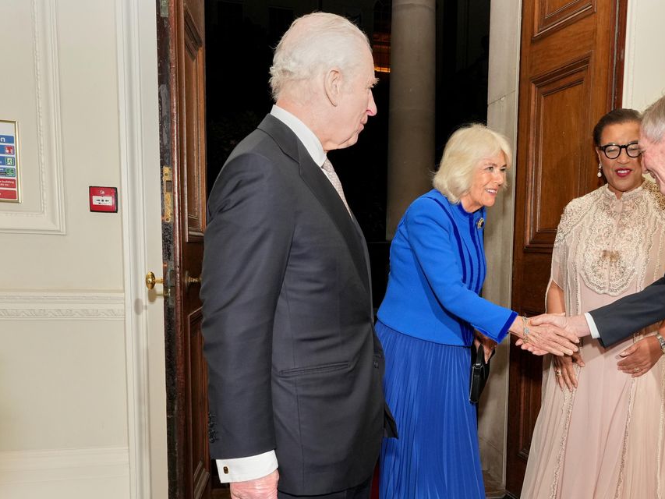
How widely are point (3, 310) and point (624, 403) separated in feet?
9.14

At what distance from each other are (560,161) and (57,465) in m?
2.98

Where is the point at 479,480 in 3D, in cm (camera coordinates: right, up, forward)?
(61, -96, 187)

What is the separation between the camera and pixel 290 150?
990 mm

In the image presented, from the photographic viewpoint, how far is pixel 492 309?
1723 mm

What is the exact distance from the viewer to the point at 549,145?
2.33 meters

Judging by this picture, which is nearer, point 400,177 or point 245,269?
point 245,269

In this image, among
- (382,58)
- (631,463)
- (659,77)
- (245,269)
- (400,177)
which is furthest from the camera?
(382,58)

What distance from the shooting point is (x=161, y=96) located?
167cm

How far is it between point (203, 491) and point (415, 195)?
470cm

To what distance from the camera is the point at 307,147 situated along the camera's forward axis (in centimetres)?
107

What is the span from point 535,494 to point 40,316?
97.0 inches

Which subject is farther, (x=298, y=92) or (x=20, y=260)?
(x=20, y=260)

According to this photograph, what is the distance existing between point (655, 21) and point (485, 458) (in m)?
2.57

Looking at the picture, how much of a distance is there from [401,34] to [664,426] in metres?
5.41

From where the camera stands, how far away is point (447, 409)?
1.84 m

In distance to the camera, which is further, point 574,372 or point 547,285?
point 547,285

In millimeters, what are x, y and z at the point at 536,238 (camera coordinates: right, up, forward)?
(1086, 56, 2400)

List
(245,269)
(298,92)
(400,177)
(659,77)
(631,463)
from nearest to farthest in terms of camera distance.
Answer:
(245,269)
(298,92)
(631,463)
(659,77)
(400,177)

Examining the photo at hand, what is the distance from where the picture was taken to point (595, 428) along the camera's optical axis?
1.74 meters

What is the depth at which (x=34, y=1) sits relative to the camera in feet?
7.16

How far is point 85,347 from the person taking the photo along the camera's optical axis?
2.33 metres

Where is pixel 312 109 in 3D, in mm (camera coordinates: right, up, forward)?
(-48, 330, 1065)
